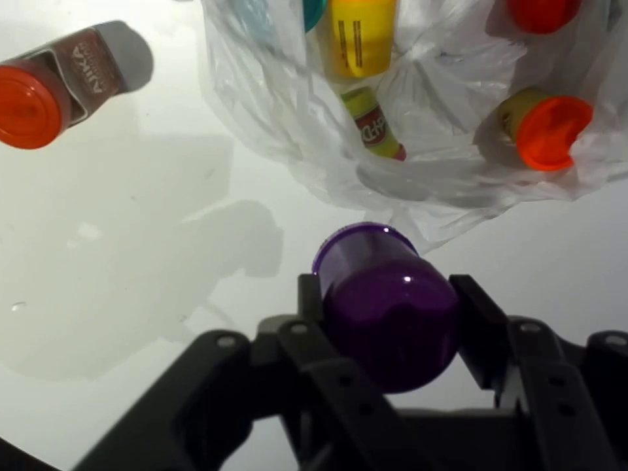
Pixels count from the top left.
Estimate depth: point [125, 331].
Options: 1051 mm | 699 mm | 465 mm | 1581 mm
465 mm
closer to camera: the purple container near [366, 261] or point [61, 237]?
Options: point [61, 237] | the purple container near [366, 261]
the purple container near [366, 261]
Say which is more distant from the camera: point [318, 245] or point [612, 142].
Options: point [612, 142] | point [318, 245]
point [318, 245]
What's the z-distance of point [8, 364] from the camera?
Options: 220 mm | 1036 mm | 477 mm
477 mm
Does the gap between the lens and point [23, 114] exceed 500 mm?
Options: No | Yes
No
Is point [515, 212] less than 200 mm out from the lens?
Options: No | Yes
No
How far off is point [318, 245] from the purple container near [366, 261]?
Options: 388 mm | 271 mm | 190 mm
271 mm
